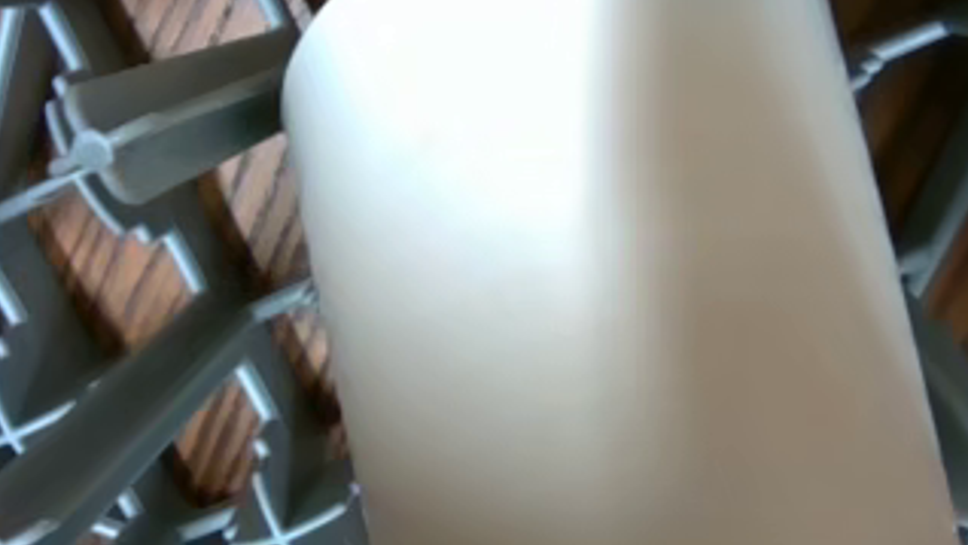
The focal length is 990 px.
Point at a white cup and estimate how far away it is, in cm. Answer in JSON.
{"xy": [607, 309], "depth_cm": 9.1}
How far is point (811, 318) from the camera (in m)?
0.095
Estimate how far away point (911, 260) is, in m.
0.178
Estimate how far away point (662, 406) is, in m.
0.090
